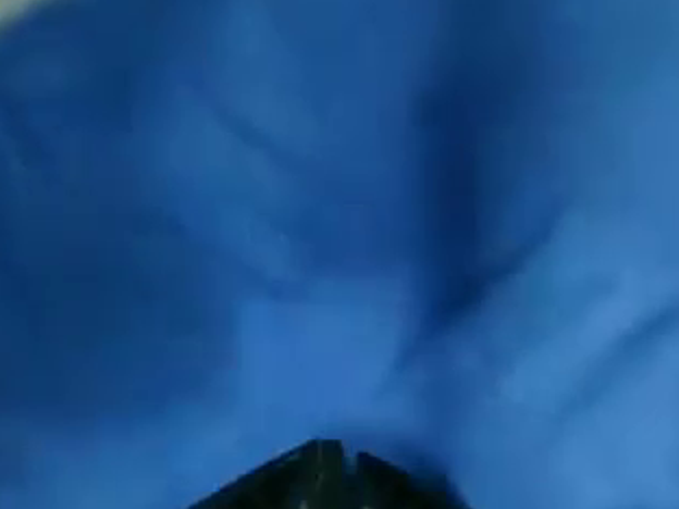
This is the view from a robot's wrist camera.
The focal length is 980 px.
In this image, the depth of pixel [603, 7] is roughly 14.2 cm.
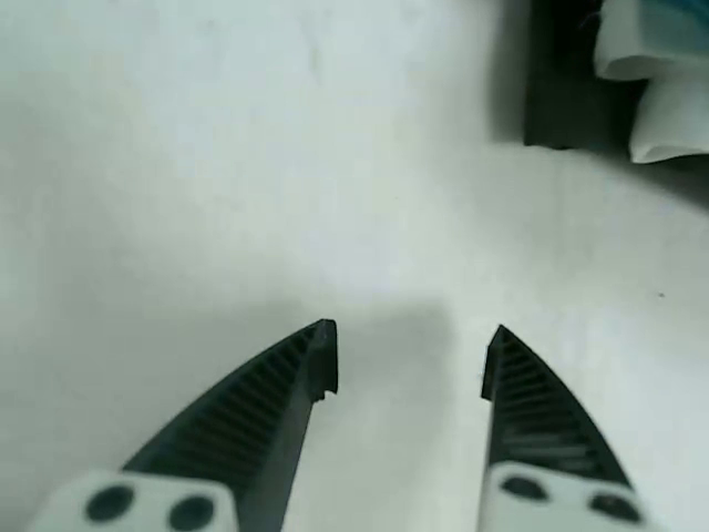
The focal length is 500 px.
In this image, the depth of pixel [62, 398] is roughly 13.0 cm.
